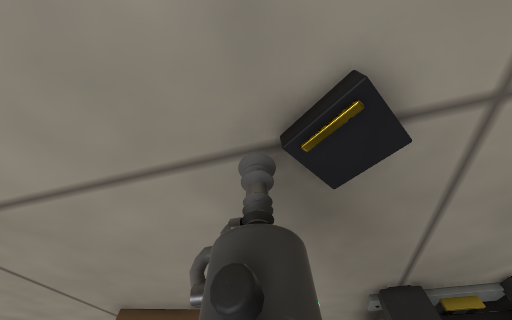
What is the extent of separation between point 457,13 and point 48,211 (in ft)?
1.23

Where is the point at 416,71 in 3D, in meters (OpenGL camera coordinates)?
(0.103, 0.057, -0.121)

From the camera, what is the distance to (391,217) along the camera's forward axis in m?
0.21

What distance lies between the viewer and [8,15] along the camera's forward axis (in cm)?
10.2

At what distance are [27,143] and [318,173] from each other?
23.4cm

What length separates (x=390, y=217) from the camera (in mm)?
215

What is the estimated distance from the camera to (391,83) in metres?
0.12

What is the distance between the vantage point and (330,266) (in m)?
0.29

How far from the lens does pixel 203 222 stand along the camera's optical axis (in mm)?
218

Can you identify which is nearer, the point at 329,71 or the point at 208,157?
the point at 329,71

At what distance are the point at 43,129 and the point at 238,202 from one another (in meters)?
0.17

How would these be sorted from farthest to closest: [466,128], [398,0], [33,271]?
[33,271], [466,128], [398,0]

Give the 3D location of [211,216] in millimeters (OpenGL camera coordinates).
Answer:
(-50, -63, -211)

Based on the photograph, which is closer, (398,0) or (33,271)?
(398,0)

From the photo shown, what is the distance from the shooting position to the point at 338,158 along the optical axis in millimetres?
140

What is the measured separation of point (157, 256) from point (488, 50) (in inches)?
14.82

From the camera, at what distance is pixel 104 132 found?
14.6 centimetres

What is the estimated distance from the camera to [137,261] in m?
0.27

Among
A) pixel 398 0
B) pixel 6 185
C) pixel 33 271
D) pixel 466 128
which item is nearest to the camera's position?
pixel 398 0

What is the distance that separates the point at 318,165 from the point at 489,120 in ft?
0.43

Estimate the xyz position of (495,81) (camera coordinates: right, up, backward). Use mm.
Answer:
(159, 52, -125)

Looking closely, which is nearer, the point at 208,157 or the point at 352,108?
the point at 352,108
